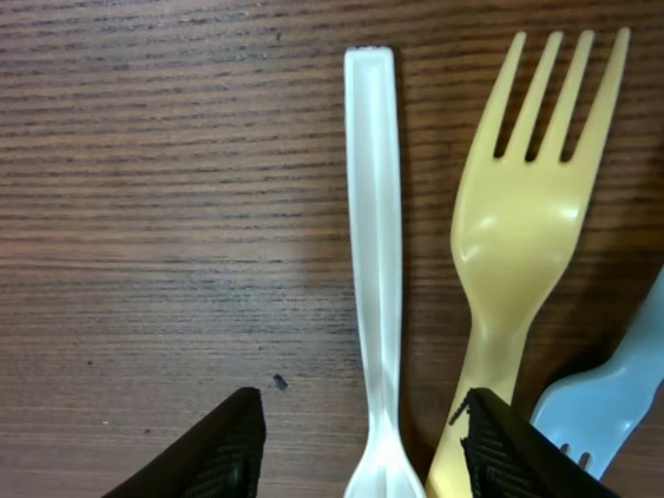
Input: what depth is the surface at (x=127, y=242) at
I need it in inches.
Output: 4.6
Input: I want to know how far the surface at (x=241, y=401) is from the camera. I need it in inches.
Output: 3.3
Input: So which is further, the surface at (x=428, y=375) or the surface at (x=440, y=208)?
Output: surface at (x=428, y=375)
